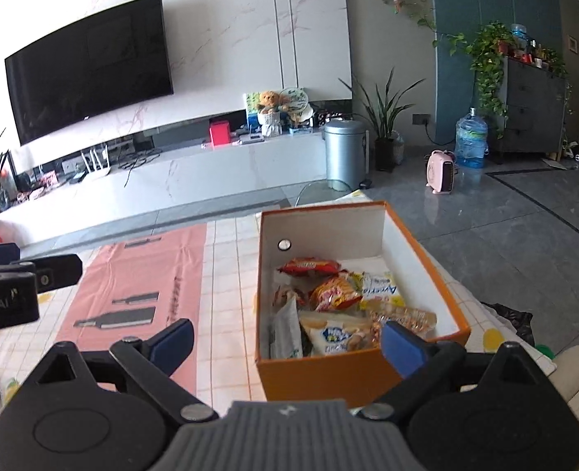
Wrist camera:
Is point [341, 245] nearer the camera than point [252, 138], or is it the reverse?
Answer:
point [341, 245]
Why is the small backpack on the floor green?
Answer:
It's actually pink.
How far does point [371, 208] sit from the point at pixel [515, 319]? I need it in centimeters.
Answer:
47.1 centimetres
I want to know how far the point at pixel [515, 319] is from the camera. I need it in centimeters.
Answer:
56.9 centimetres
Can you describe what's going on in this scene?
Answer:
A black robotic gripper faces a table with a tiled-pattern cover, where an open orange-brown and white box holds several snack-like packages. Behind it is a room with a grey tiled floor, a large dark screen on a marble-look wall, and a long white ledge with assorted items. Potted plants, a metal bin, a large water bottle and a small pink backpack are also visible.
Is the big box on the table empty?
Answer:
No, it has several packaged items inside.
